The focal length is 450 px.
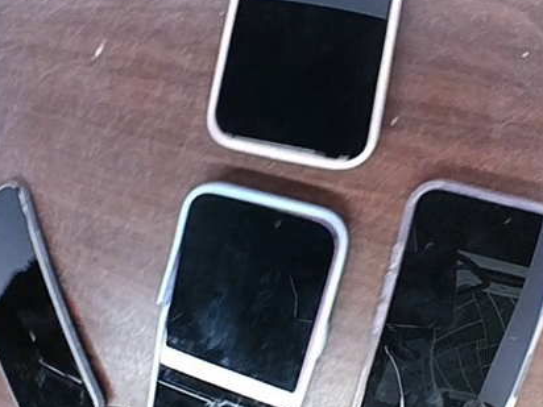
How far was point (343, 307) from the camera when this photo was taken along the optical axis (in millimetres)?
200

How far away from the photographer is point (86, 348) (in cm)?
23.4

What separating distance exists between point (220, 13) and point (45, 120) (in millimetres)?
118

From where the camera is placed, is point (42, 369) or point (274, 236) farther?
point (42, 369)

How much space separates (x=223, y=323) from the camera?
20.2 cm

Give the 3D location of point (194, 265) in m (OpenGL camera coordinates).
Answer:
(-0.035, -0.028, -0.202)

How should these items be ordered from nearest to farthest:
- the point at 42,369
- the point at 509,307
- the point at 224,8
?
the point at 509,307
the point at 224,8
the point at 42,369

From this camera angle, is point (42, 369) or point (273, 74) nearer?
point (273, 74)

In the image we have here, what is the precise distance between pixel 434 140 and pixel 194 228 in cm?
11.4

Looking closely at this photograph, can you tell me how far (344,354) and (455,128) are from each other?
4.57 inches

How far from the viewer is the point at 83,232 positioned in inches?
9.05

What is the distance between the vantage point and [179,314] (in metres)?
0.206

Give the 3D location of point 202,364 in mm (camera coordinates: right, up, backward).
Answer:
(-34, -78, -206)

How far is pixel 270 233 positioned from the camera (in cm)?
19.3

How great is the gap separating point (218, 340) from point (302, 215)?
0.072 metres

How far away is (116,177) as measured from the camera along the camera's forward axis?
223mm

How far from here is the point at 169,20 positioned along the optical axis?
0.213 meters

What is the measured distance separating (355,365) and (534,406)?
3.78 inches

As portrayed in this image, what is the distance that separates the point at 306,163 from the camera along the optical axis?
0.627ft

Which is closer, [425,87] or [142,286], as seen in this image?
[425,87]

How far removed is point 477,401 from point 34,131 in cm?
27.5

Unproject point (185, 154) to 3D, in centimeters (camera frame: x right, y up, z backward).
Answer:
(-4.2, 2.4, -21.4)

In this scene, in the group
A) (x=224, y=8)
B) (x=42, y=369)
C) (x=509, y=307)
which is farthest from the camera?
(x=42, y=369)
